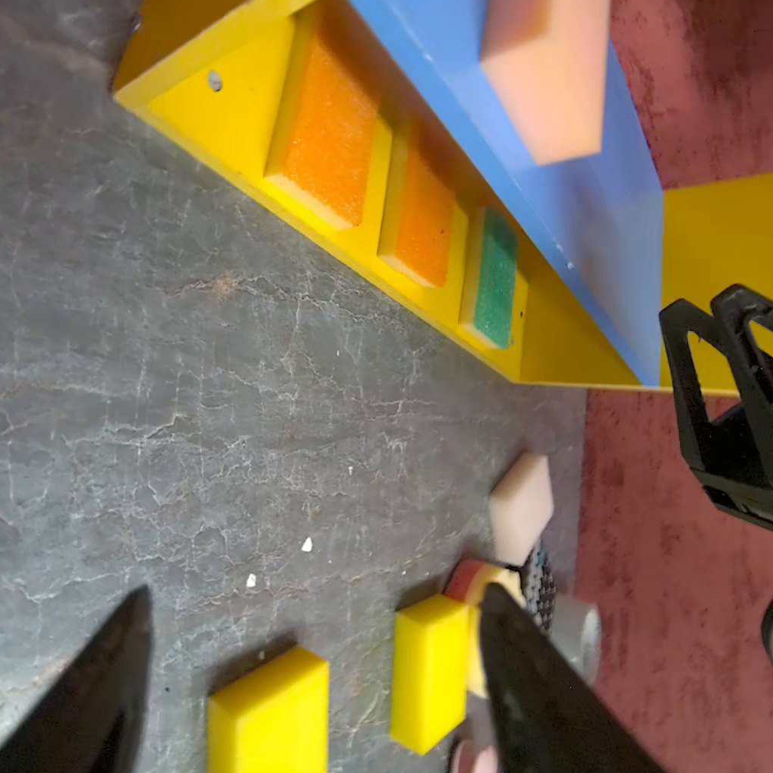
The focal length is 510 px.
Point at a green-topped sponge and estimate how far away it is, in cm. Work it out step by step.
Position in the image: (485, 317)
Opposite edges: (484, 343), (496, 211)
Size in pixels = √((496 − 484)² + (343 − 211)²) = 133 px
True size ≈ 12.2 cm
Depth = focal length × true size ÷ size in pixels = 510 × 12.2 ÷ 133 = 46.8 cm
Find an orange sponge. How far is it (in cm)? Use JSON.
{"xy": [546, 36], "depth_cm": 19.7}
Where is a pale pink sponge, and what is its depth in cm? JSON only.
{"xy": [521, 501], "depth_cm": 54.4}
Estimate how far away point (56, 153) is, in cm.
22.6
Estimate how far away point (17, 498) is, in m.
0.210
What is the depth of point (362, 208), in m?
0.337
